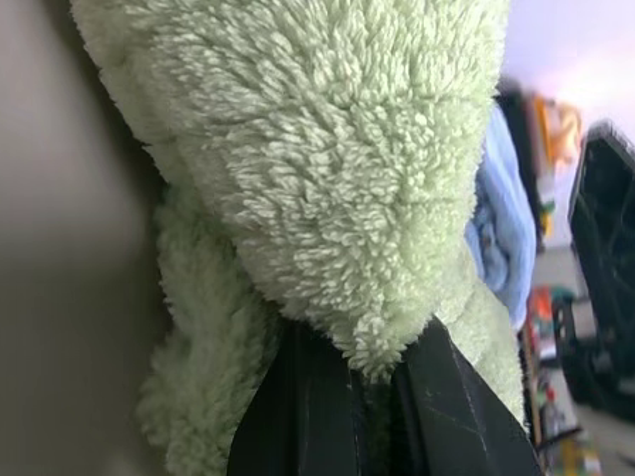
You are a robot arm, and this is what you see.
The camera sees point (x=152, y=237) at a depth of 9.6 cm.
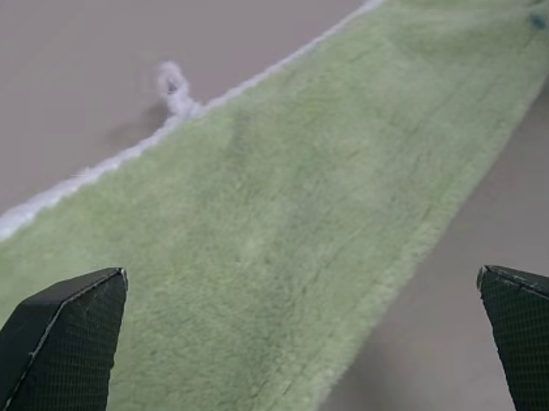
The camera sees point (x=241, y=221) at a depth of 16.9 cm.
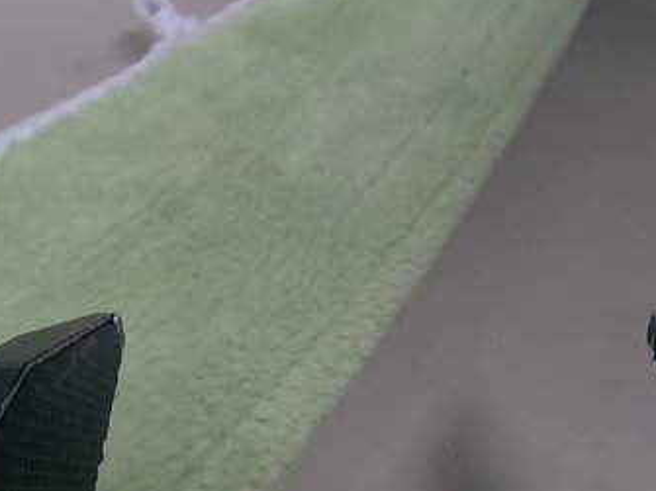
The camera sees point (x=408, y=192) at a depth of 19.2 cm.
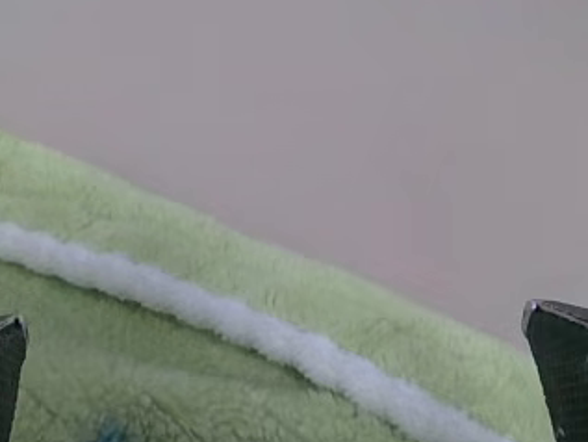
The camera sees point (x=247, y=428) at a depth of 13.7 cm.
